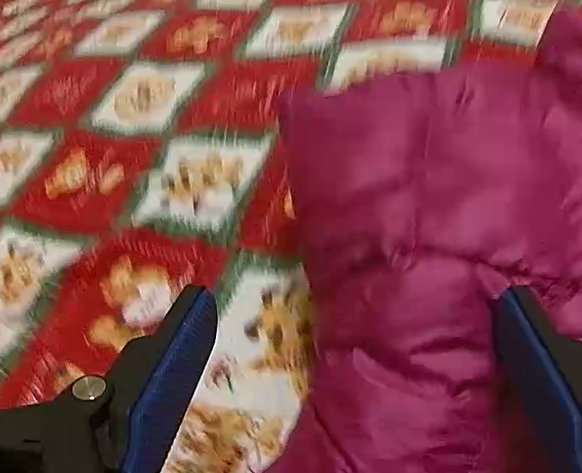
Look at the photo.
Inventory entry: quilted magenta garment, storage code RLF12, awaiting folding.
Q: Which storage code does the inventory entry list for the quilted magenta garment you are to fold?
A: The storage code listed is RLF12.
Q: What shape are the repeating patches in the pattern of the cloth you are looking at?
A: Squares or diamonds
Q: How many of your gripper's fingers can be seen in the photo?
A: Two of your gripper's fingers can be seen.
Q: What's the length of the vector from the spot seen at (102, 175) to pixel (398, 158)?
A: ~20.4 cm
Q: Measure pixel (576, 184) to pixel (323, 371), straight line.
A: ~13.7 cm
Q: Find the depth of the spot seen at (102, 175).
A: ~30.1 cm
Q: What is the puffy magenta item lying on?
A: A red and white patterned cloth
